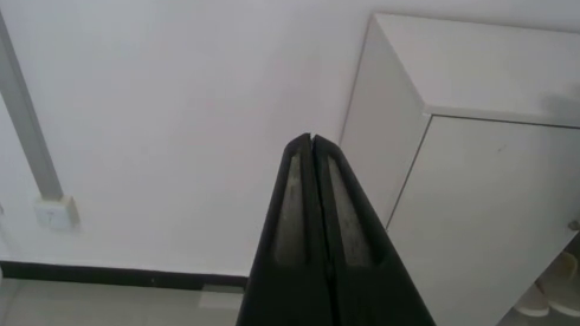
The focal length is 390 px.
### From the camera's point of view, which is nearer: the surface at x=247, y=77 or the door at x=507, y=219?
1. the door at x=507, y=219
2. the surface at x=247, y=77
1.

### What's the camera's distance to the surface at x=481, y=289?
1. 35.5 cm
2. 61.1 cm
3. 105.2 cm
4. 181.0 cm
2.

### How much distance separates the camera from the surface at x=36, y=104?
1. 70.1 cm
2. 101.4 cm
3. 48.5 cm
1.

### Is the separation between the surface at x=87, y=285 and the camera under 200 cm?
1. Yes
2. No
1.

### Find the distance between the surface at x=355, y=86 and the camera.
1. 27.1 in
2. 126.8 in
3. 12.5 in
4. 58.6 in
1.

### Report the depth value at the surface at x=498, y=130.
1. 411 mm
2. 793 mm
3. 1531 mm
1.

